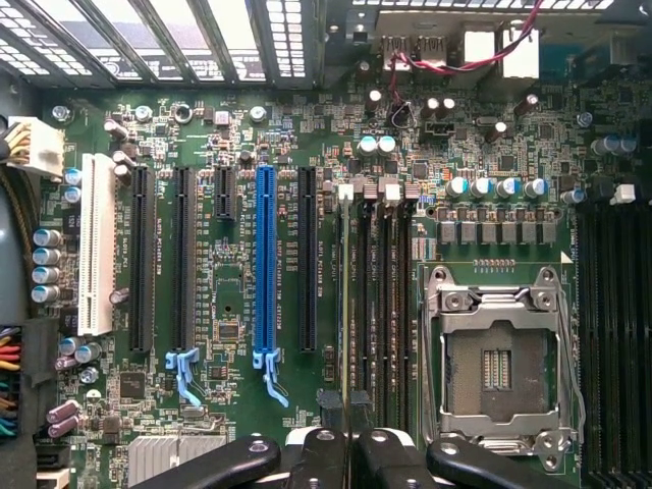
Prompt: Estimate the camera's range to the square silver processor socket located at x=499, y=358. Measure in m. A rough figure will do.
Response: 0.20 metres

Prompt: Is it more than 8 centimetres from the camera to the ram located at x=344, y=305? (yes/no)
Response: Yes

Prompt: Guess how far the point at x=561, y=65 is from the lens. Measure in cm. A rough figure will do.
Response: 21 centimetres

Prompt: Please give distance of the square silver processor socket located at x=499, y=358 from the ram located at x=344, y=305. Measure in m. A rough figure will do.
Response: 0.08 metres

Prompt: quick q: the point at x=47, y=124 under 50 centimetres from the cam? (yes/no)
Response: Yes

